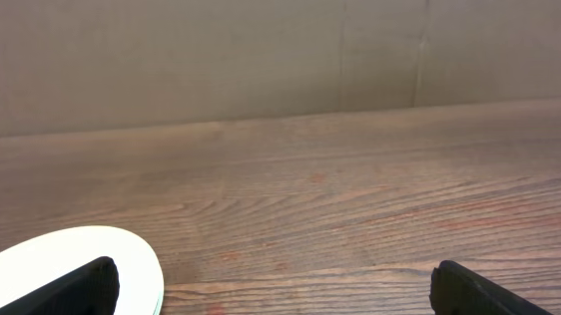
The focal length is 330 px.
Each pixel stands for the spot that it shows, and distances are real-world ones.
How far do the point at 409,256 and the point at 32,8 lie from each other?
0.66 meters

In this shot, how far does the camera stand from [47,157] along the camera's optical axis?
518 millimetres

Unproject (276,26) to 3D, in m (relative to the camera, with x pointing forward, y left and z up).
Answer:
(0.559, 0.008, 0.226)

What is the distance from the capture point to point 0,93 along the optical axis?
0.58 m

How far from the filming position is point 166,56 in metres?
0.57

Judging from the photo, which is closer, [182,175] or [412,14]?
[182,175]

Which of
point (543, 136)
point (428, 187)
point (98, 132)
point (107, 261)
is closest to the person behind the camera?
point (107, 261)

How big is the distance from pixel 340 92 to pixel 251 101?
17.2cm

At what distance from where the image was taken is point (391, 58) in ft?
1.96

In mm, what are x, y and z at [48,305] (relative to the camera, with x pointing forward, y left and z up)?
(66, 48, -31)

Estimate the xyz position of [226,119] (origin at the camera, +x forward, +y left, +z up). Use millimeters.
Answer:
(629, 106, 74)

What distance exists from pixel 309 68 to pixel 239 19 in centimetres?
15.0

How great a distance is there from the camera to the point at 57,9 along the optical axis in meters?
0.52

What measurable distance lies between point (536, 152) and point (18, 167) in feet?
2.57

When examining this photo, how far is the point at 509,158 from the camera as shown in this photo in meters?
0.46

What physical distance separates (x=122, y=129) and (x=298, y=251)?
1.460 feet

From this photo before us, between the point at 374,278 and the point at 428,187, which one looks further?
the point at 428,187

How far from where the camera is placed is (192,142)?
0.55 meters

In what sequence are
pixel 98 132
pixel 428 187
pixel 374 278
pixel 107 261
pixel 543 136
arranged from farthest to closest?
1. pixel 98 132
2. pixel 543 136
3. pixel 428 187
4. pixel 374 278
5. pixel 107 261

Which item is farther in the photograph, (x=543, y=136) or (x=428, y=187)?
(x=543, y=136)

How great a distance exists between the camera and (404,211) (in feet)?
1.22

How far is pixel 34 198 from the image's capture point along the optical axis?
16.54 inches

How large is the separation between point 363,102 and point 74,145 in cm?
53.2
